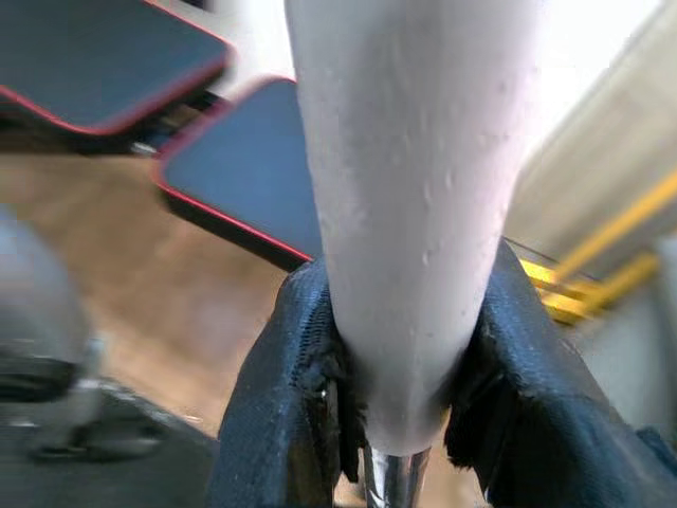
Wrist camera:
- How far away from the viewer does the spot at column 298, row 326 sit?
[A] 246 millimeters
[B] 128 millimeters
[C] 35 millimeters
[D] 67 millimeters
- D
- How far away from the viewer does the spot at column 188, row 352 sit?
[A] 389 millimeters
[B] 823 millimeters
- B
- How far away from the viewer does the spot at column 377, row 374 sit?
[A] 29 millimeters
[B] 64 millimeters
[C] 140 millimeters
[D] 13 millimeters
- B
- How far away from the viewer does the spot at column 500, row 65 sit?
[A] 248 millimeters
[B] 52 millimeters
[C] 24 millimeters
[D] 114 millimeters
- B
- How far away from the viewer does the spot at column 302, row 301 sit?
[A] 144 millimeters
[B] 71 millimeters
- B
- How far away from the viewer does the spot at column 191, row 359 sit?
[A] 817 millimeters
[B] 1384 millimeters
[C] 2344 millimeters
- A
